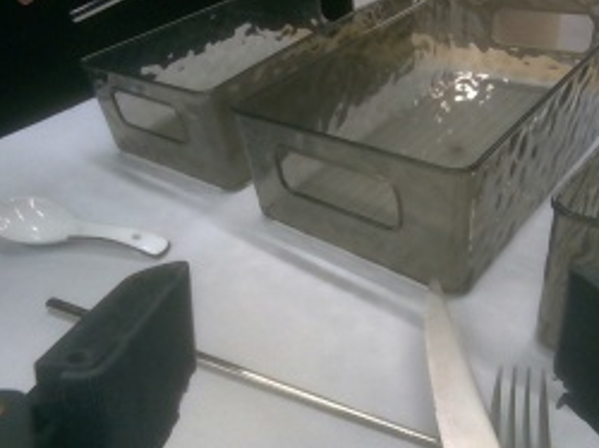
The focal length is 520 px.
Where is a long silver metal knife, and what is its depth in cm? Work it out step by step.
Location: (470, 446)
Endpoints: (440, 426), (485, 411)
Span in pixels = sqrt((485 - 440)^2 + (426 - 411)^2) = 47 px
Real span: about 1.9 cm
Distance = focal length * real span / span in pixels = 520 * 1.9 / 47 = 21.0 cm
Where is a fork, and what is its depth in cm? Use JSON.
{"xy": [521, 410], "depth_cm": 21.6}
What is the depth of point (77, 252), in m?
0.344
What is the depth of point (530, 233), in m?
0.298
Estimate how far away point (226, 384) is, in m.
0.245
